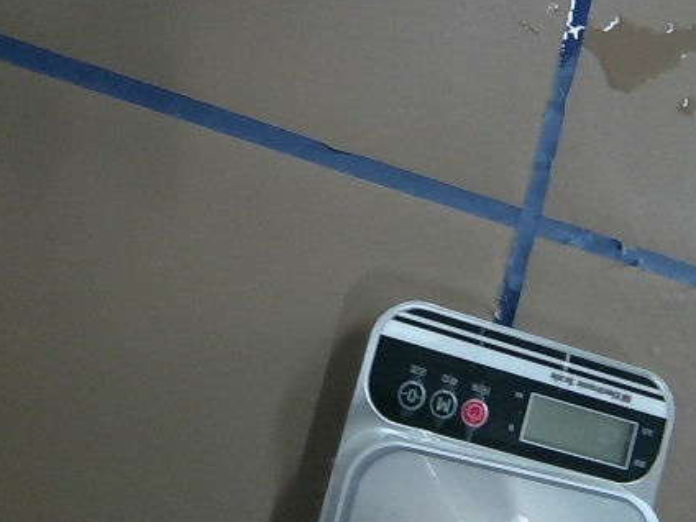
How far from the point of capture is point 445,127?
34.7 cm

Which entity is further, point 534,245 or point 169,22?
point 534,245

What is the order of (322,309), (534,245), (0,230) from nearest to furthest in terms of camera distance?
(0,230) < (322,309) < (534,245)

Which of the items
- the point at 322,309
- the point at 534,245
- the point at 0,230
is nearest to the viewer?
the point at 0,230

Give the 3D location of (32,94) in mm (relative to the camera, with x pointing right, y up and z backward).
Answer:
(-128, 67, -305)

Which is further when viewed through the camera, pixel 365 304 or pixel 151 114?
pixel 365 304

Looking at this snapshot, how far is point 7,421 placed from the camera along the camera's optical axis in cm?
30.7

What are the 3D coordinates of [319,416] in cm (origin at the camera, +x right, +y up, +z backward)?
(-1.3, -6.8, -33.6)

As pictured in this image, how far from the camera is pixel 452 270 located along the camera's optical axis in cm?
34.9

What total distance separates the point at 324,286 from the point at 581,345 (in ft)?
0.422

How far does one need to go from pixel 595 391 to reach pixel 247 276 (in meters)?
0.162

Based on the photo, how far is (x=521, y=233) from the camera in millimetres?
357

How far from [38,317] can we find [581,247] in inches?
9.64

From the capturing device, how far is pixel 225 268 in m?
0.325

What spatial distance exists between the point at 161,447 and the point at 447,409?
121 millimetres

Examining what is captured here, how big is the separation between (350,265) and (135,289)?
0.092 m

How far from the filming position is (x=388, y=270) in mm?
342

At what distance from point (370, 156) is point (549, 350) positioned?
0.382 ft

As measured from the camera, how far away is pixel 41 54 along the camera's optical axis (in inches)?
12.02

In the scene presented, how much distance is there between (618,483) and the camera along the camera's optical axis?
13.65 inches

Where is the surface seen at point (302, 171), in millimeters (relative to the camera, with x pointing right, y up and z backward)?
(-20, 39, -332)

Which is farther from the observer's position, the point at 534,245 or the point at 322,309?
the point at 534,245

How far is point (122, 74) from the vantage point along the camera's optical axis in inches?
12.32
